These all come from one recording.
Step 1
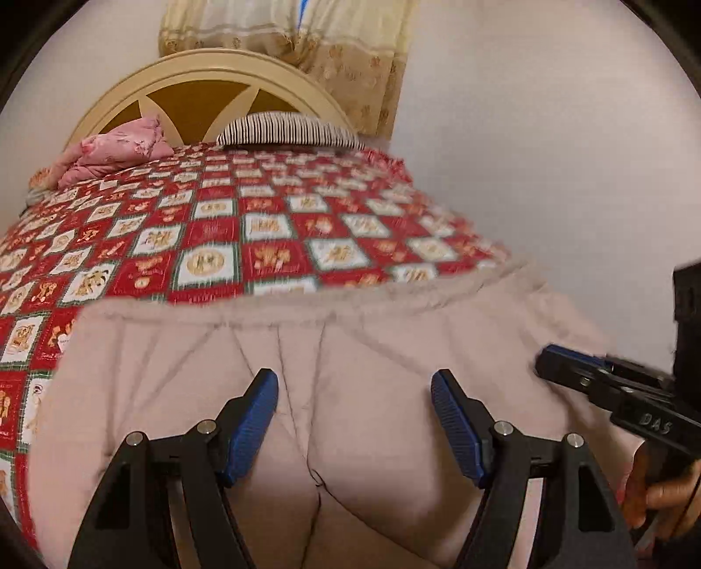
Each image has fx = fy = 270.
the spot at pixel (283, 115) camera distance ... 0.938 metres.
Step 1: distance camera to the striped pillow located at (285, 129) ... 0.920 metres.
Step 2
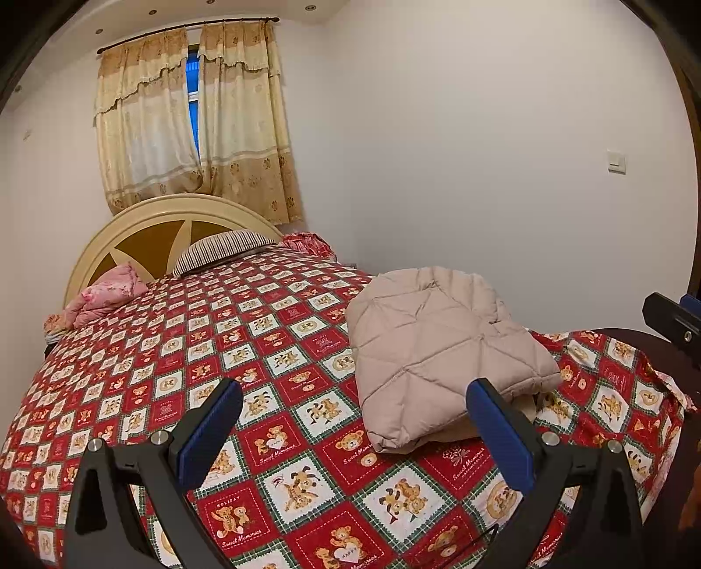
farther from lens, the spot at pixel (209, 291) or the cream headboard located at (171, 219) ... The cream headboard located at (171, 219).
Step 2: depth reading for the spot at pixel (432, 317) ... 0.384 metres.
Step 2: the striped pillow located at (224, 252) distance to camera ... 1.405 metres.
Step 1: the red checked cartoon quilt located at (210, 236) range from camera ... 0.352 metres.
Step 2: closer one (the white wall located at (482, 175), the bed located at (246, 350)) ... The bed.
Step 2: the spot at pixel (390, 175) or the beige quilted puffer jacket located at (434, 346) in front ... The beige quilted puffer jacket located at (434, 346).
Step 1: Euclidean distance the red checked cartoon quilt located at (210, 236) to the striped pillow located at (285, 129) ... 0.831 metres.
